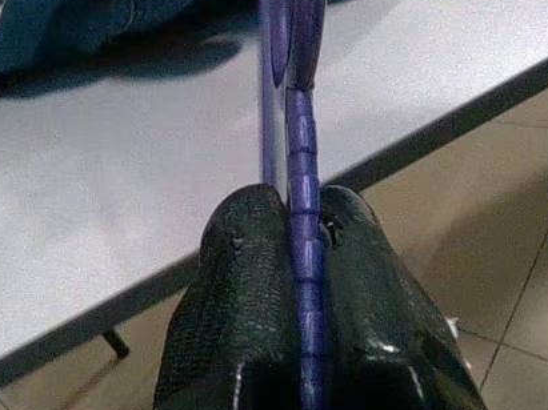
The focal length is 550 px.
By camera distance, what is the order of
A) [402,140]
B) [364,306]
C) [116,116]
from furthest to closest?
[116,116] → [402,140] → [364,306]

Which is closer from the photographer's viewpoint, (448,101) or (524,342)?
(448,101)

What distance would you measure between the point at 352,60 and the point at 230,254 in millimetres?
253

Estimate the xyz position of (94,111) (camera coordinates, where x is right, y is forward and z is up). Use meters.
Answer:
(-0.124, 0.361, 0.065)

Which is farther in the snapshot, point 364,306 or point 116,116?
point 116,116

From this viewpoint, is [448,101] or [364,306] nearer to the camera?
[364,306]

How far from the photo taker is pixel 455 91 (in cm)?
25.2

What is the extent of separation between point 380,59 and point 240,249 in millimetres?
247

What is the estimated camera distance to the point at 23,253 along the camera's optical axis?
0.271m

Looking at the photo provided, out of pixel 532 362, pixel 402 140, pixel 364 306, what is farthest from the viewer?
pixel 532 362

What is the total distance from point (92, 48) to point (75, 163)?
0.400ft

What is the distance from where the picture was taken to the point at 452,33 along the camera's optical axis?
0.945 feet

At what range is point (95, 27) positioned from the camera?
0.371m

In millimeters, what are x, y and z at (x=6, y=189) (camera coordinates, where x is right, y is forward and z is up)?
(-168, 328, 9)

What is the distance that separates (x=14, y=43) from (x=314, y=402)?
16.65 inches

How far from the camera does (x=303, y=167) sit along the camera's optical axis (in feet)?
0.262

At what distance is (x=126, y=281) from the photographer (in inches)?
9.18

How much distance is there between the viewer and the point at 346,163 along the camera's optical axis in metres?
0.243

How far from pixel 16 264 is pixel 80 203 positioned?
45 mm

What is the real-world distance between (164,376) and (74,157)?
29.1 cm

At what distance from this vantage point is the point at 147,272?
9.20 inches

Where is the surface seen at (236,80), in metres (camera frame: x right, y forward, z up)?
(-0.023, 0.322, 0.076)

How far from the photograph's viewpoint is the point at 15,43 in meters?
0.400
